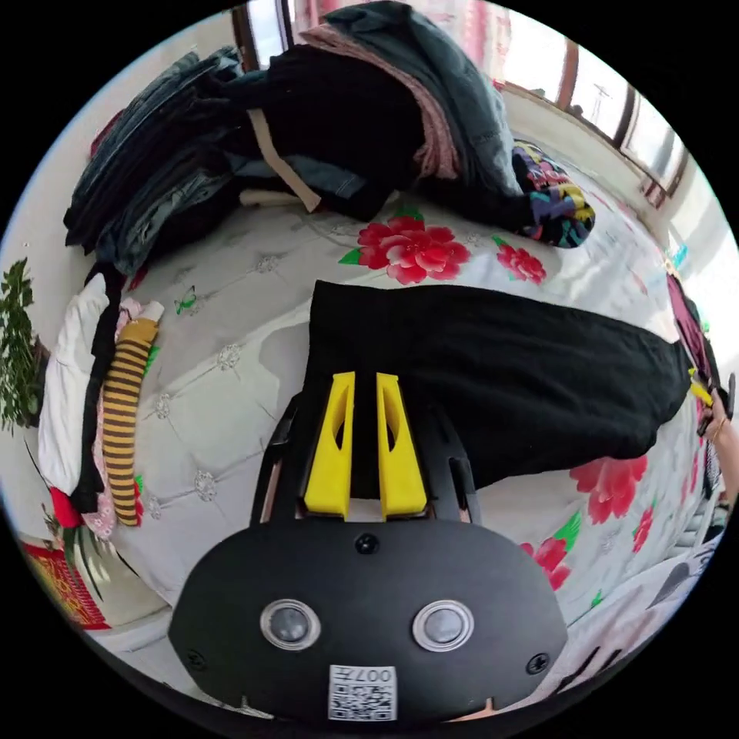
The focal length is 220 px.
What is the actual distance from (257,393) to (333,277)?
166mm

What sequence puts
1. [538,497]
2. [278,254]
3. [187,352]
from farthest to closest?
[278,254], [187,352], [538,497]

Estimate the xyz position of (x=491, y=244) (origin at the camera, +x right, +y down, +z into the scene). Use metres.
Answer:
(0.183, -0.202, 0.269)

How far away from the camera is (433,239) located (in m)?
0.27

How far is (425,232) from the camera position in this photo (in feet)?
0.91

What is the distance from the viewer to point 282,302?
24.6 centimetres

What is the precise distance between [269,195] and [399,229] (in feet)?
0.85

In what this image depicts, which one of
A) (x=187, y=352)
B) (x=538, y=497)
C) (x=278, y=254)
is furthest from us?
(x=278, y=254)

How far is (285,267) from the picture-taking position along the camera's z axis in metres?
0.27

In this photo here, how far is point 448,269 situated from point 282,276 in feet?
0.72

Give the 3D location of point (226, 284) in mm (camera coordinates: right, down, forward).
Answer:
(-220, -136, 264)

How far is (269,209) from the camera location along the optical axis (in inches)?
12.74

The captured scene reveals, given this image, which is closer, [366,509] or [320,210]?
[366,509]

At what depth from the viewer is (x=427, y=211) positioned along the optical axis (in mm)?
296

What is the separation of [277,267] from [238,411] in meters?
0.20

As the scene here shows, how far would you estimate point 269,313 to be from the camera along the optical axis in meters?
0.24

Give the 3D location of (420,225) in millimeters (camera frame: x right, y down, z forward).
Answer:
(74, -232, 283)

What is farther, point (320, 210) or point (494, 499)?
point (320, 210)

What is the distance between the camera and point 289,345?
226mm

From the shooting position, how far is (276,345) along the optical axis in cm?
22.7

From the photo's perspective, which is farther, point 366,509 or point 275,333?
point 275,333

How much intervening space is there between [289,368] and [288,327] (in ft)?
0.17

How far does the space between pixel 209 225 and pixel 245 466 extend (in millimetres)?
448
